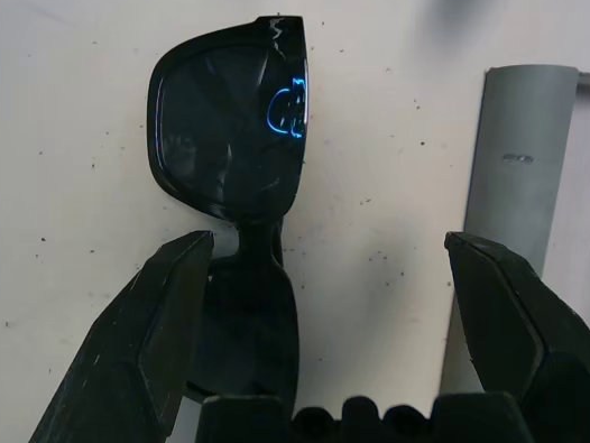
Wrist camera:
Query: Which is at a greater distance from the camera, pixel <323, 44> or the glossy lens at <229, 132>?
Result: Pixel <323, 44>.
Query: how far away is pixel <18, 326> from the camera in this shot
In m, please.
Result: About 0.152 metres.
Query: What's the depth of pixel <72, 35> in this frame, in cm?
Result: About 13.5 centimetres.
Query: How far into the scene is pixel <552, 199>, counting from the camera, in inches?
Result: About 6.9 inches.
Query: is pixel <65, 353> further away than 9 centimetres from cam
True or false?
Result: True.
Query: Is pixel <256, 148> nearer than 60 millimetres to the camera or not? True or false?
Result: False.
